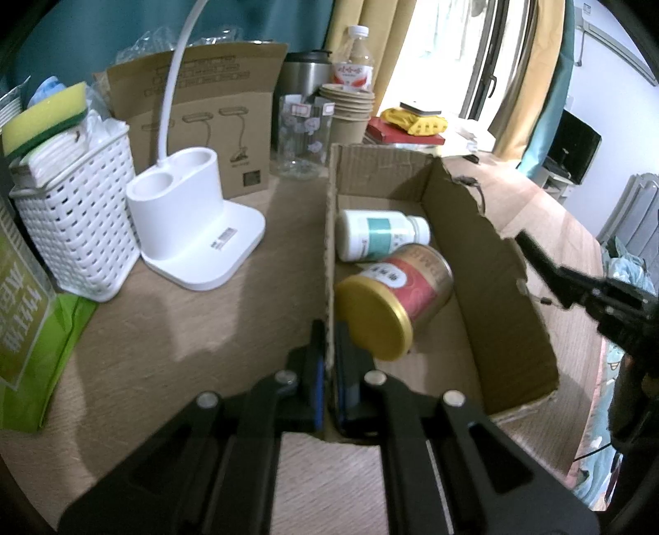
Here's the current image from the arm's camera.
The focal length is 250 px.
In this picture, how far from the camera is the lamp carton seen at (x=197, y=119)? Tell me briefly.
Roughly 18.2 cm.
I'm trying to tell which is farther from the camera, the point at (x=309, y=100) or the gold lid seen at (x=391, y=300). Tell me briefly.
The point at (x=309, y=100) is more distant.
depth from camera for the open cardboard box seen at (x=486, y=263)
Tell me briefly.
It's about 16.4 cm away.
Compared with the point at (x=265, y=410), is the point at (x=334, y=159) farther from the camera?
Yes
Is the white pill bottle seen at (x=379, y=234) nearer the camera than the point at (x=405, y=264) is?
No
Now determine: the point at (x=117, y=278) or the point at (x=207, y=126), which is farther from the camera? Tell me briefly.
That's the point at (x=207, y=126).
For this image, determine the depth of the point at (x=333, y=180). Tell me briefly.
I'd estimate 19.6 cm.
